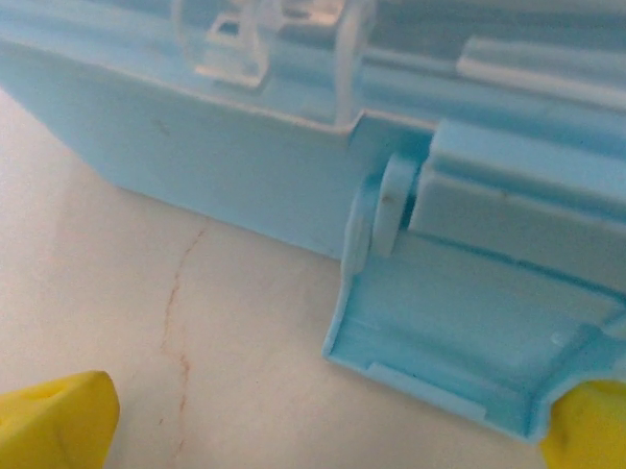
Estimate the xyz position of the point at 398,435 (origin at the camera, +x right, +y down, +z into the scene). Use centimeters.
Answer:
(2.0, 4.6, 9.3)

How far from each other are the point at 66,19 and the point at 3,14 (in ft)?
0.043

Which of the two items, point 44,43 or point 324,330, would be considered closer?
point 44,43

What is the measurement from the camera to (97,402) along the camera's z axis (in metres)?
0.087

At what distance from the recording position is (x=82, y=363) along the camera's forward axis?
0.109m

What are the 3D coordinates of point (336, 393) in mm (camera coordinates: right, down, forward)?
(6, 39, 99)

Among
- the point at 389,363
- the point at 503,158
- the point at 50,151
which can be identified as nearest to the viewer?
the point at 503,158

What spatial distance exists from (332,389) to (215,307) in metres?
0.038

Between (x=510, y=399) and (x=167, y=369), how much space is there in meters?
0.082

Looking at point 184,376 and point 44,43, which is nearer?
point 44,43

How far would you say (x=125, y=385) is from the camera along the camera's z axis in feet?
0.344

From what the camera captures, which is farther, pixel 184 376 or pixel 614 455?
pixel 184 376

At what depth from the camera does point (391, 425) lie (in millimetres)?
94

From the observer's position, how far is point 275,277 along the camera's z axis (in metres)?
0.114

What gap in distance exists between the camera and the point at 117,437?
100mm

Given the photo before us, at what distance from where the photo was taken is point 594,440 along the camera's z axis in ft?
0.235

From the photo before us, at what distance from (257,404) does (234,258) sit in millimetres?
40

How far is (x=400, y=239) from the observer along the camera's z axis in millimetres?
66

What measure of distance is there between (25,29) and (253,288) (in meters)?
0.074

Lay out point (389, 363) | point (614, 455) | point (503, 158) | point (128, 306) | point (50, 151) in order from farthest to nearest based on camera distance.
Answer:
point (50, 151) → point (128, 306) → point (389, 363) → point (614, 455) → point (503, 158)

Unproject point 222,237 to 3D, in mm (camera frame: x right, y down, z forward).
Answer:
(-27, 1, 121)

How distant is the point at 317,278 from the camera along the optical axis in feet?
0.368
